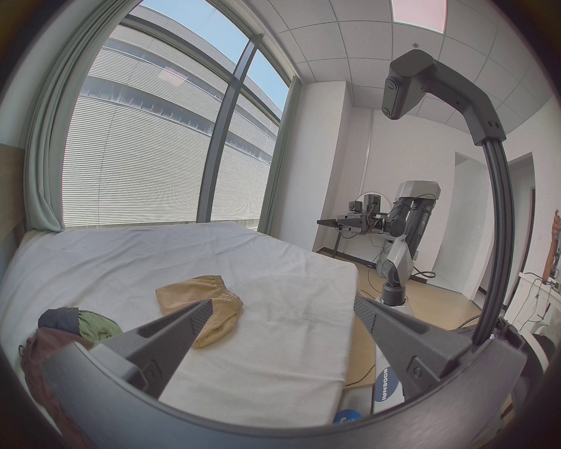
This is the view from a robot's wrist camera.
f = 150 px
Find the difference in distance from the camera, the spot at pixel (363, 110) versus the spot at pixel (213, 294). (Unit: cm)
About 184 cm further away.
Note to self: check how much farther the spot at pixel (348, 188) is from the camera than the spot at pixel (290, 160). (Unit: cm)
Close to 34 cm.
between the spot at pixel (314, 136) and the spot at pixel (183, 190) which is further from camera
The spot at pixel (314, 136) lies farther out.
i need the depth for the spot at pixel (279, 268)
(Unit: cm)
The depth is 86 cm.
If you measured straight from the spot at pixel (314, 136) to the spot at pixel (279, 268) with a ruler, what would you get? (Unit: cm)
204 cm or so.
